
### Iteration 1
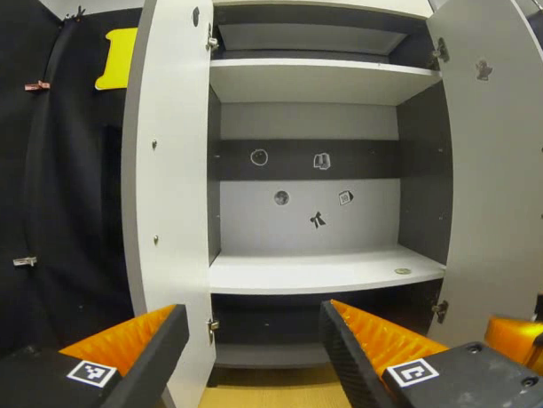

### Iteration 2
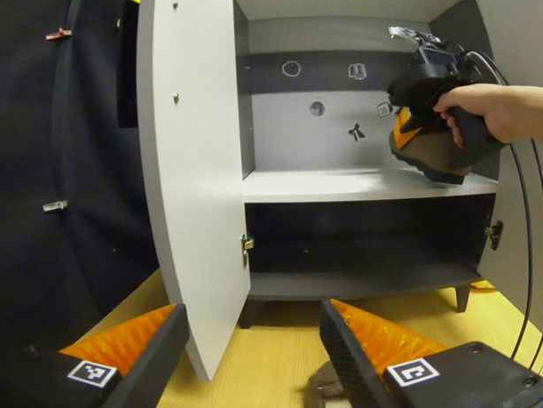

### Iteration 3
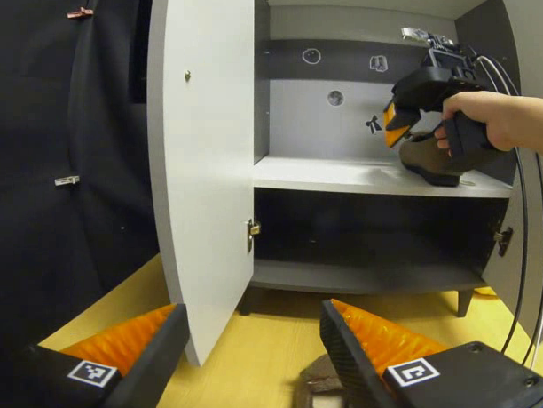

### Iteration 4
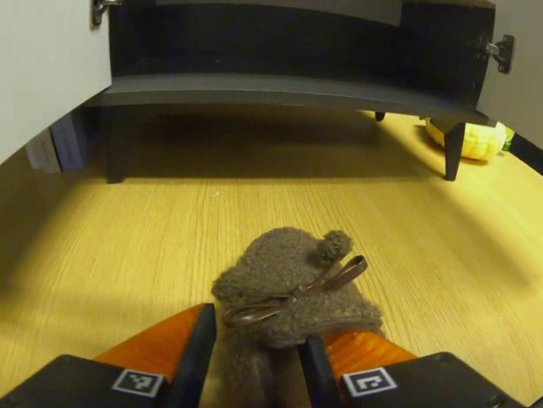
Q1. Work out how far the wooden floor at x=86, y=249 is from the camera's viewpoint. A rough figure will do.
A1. 22 cm.

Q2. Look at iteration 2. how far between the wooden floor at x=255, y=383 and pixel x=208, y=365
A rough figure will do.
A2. 19 cm.

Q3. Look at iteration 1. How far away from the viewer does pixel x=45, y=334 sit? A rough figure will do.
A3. 73 cm.

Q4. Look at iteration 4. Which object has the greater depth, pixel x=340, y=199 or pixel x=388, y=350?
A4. Pixel x=340, y=199.

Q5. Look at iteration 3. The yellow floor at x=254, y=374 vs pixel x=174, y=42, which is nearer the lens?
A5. Pixel x=174, y=42.

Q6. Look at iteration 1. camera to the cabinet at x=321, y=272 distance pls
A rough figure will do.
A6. 55 cm.

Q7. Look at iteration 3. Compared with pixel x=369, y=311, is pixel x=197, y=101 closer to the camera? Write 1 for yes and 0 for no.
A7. 1

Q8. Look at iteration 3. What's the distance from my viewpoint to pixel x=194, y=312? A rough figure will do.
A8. 26 cm.

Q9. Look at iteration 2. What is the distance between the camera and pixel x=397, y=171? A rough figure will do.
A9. 58 cm.

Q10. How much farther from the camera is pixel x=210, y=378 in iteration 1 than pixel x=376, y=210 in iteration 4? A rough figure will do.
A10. 20 cm.

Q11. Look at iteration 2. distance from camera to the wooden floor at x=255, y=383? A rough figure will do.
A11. 39 cm.

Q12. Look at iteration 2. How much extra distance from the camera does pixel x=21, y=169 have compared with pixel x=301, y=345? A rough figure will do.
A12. 14 cm.

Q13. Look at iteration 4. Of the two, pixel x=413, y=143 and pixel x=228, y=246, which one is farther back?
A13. Pixel x=413, y=143.

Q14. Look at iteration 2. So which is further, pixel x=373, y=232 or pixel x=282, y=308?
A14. Pixel x=373, y=232.

